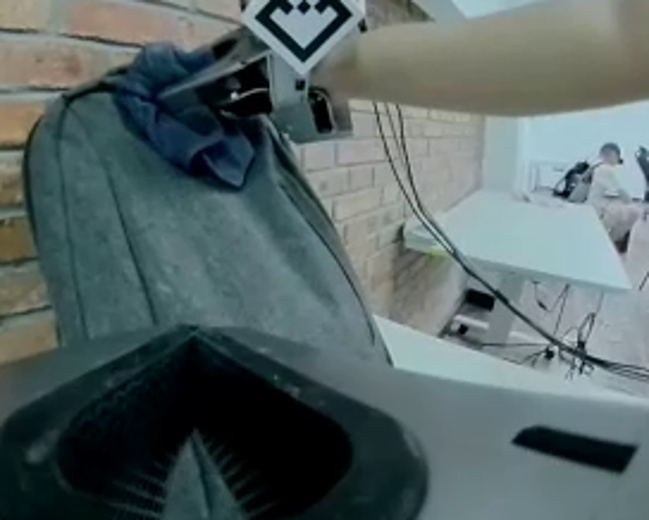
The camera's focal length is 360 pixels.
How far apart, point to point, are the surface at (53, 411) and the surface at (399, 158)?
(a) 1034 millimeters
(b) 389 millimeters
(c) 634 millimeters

a

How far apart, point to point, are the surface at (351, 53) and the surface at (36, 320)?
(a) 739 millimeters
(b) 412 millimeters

b

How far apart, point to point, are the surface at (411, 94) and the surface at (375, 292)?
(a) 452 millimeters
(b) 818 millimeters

b

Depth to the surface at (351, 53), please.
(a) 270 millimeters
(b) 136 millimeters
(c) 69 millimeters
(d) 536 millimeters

a

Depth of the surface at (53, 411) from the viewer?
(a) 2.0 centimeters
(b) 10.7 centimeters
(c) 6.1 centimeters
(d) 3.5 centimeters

c

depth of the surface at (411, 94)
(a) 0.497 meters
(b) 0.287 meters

b

